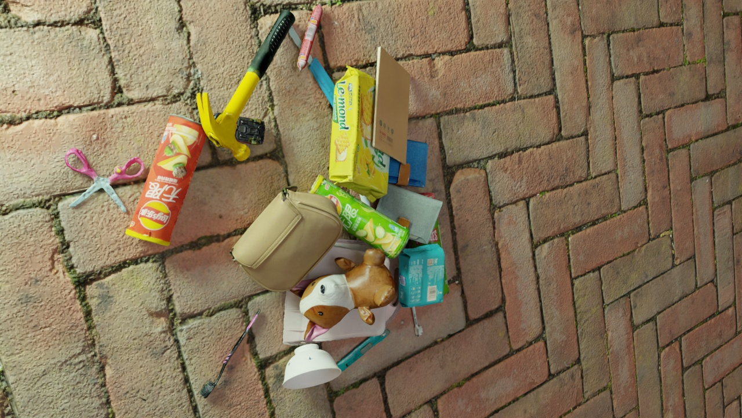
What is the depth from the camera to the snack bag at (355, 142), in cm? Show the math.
Opposite edges: (364, 72), (357, 192)
True size across the view ~ 24.0 cm
Size in the image = sqrt((364 - 357)**2 + (192 - 72)**2) = 120 px
Focal length ~ 530 px
Depth = focal length * true size / size in the image = 530 * 24.0 / 120 = 106.0 cm
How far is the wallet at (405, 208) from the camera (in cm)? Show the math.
Opposite edges: (377, 204), (435, 223)
True size across the view ~ 13.1 cm
Size in the image = sqrt((435 - 377)**2 + (223 - 204)**2) = 61 px
Depth = focal length * true size / size in the image = 530 * 13.1 / 61 = 113.8 cm
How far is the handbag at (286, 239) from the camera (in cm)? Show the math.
Opposite edges: (329, 199), (254, 281)
True size across the view ~ 20.7 cm
Size in the image = sqrt((329 - 254)**2 + (281 - 199)**2) = 111 px
Depth = focal length * true size / size in the image = 530 * 20.7 / 111 = 98.8 cm
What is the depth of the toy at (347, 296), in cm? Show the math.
Opposite edges: (288, 291), (397, 292)
True size across the view ~ 20.7 cm
Size in the image = sqrt((397 - 288)**2 + (292 - 291)**2) = 109 px
Depth = focal length * true size / size in the image = 530 * 20.7 / 109 = 100.7 cm
